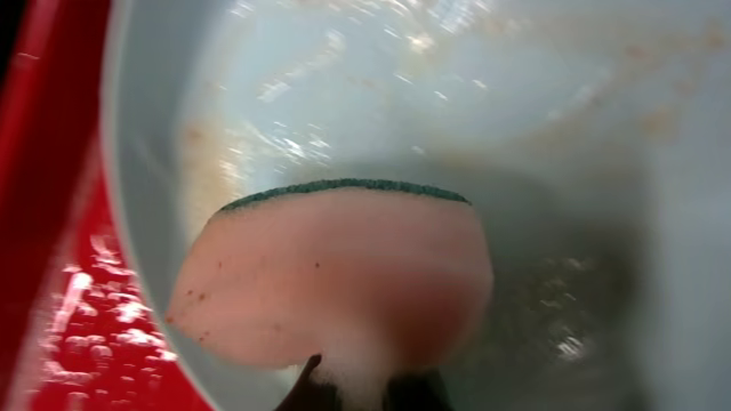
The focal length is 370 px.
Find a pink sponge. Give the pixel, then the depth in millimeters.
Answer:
(342, 274), 68 millimeters

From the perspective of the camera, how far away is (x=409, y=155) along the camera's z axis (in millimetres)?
107

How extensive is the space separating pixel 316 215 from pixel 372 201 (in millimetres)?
11

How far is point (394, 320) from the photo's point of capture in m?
0.068

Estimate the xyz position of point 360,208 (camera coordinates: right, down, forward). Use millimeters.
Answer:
(-1, 0, 71)

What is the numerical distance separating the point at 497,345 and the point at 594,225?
0.128 ft

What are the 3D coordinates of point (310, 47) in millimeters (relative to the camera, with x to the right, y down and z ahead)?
(-16, -45, 105)

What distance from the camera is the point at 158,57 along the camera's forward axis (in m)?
0.105

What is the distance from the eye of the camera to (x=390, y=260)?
68 mm

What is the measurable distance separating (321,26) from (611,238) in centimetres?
9.5

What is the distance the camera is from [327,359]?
67 mm

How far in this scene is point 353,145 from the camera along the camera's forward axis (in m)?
0.108

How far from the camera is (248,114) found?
10.7 centimetres

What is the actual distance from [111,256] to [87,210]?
0.047 ft

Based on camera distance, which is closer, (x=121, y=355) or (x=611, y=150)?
(x=611, y=150)

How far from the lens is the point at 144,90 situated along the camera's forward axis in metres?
0.107
